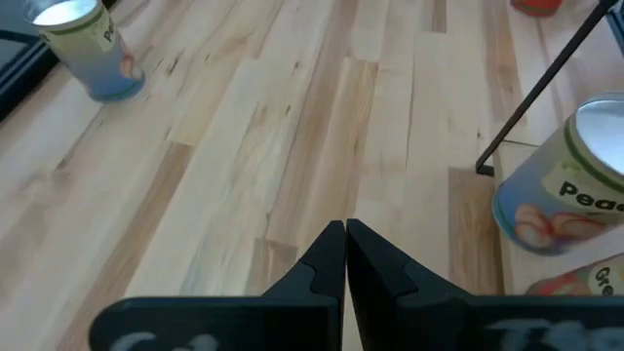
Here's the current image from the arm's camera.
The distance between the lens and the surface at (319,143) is 33.9 centimeters.
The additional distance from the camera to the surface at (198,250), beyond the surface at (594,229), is 8.6 centimeters.
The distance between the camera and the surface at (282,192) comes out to 30.8 centimeters.
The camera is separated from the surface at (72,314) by 24.8 centimeters.
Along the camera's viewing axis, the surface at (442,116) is 36.0 centimeters out.
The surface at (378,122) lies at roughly 35.5 centimeters from the camera.
